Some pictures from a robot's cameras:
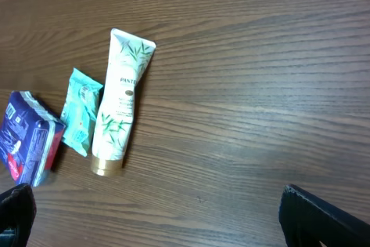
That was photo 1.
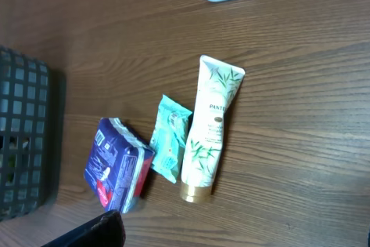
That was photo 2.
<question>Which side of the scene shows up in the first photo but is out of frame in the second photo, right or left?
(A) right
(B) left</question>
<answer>A</answer>
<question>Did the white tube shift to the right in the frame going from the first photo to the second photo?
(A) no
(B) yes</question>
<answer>B</answer>
